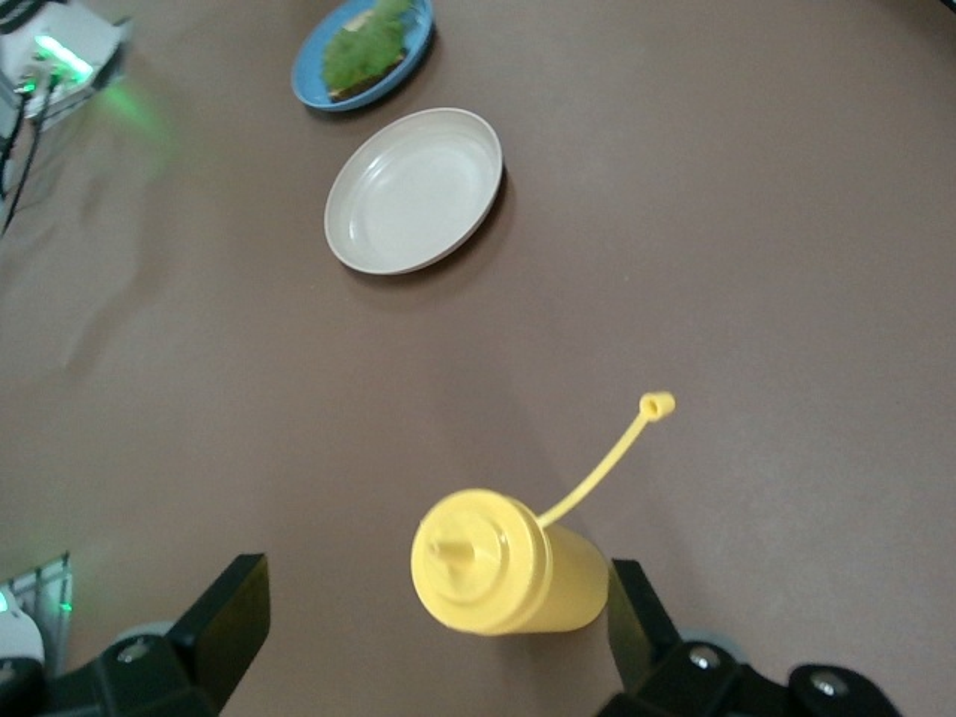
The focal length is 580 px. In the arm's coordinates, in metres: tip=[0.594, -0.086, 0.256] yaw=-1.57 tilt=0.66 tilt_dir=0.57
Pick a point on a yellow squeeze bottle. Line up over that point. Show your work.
Yellow squeeze bottle: at (496, 571)
Where the gripper would land: (552, 587)
Gap right in the image ≈ -0.017 m
Gap up in the image ≈ 0.006 m
Image right, in the arm's axes = (cos(yaw), sin(yaw)) = (cos(-1.57), sin(-1.57)) = (0.001, -1.000)
Image up, in the arm's axes = (-sin(yaw), cos(yaw)) = (1.000, 0.001)
Move = gap right · image right + gap up · image up = -0.017 · (0.001, -1.000) + 0.006 · (1.000, 0.001) = (0.006, 0.017) m
Target = tip + move = (0.594, -0.086) + (0.006, 0.017) = (0.600, -0.069) m
Distance to move = √(0.006² + 0.017²) = 0.018 m
Lined up already (within 0.02 m)? 0.018 < 0.02, so yes
